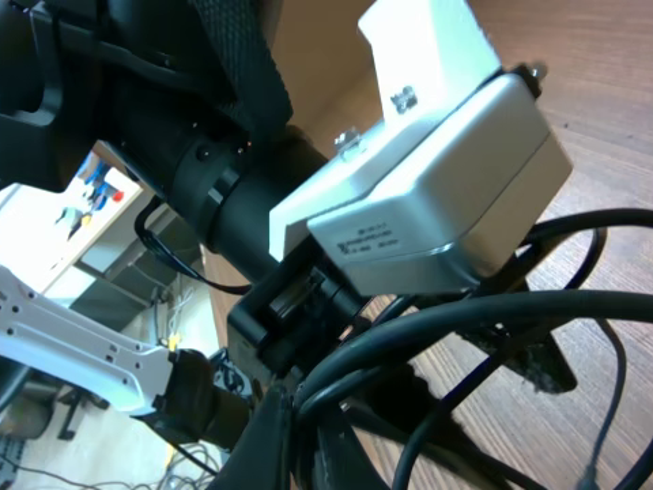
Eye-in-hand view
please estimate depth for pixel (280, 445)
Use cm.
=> 6.7
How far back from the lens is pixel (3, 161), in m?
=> 0.164
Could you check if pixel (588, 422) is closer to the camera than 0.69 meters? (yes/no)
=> yes
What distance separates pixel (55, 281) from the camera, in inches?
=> 77.1
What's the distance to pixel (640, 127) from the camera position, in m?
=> 0.459
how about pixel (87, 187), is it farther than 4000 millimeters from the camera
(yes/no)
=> no
